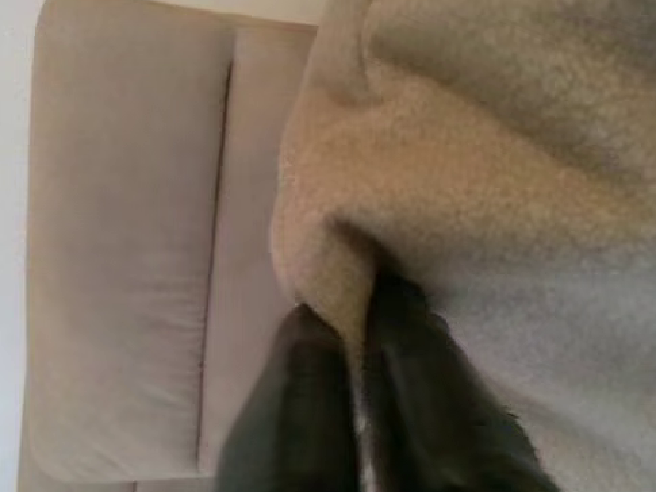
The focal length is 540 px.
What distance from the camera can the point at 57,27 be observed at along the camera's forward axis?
568 mm

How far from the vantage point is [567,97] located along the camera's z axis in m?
0.07

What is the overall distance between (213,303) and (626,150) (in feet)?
1.98

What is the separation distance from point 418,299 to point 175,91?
0.57m

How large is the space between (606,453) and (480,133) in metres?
0.07

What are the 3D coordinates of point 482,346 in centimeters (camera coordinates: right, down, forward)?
(2.6, 1.7, 9.3)

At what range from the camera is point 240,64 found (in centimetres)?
61.0

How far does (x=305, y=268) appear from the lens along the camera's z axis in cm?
7.7

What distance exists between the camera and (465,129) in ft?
0.26

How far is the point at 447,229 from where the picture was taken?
0.08 metres

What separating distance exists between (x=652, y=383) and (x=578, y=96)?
54 mm

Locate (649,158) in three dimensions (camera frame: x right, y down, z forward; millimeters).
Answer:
(41, -11, 72)

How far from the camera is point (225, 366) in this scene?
0.67 metres

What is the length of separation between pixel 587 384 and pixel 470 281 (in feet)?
0.13

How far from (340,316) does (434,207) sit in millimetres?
20

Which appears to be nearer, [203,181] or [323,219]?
[323,219]

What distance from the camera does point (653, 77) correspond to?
7.5cm

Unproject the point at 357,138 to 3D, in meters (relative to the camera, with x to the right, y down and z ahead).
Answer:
(0.004, -0.016, 0.084)

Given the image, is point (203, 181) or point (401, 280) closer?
point (401, 280)

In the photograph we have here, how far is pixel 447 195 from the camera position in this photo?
0.07 m

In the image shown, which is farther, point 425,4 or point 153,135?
point 153,135
